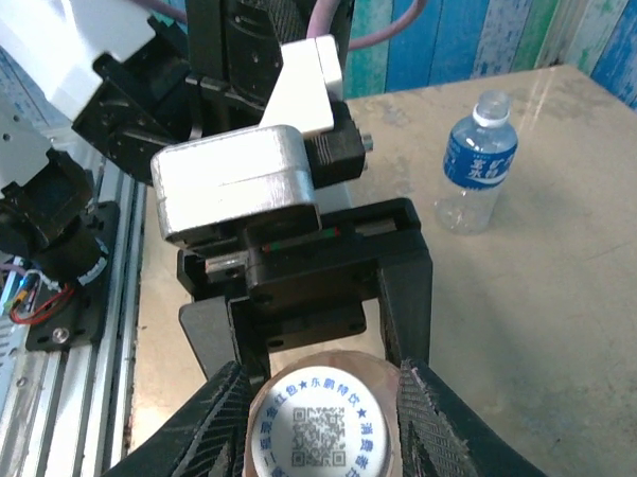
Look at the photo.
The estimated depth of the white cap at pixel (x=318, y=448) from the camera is 8 centimeters.
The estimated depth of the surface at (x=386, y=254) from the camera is 16 centimeters.
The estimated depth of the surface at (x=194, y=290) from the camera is 17 centimeters.
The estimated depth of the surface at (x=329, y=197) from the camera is 18 centimeters.
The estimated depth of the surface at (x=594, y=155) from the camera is 55 centimeters.
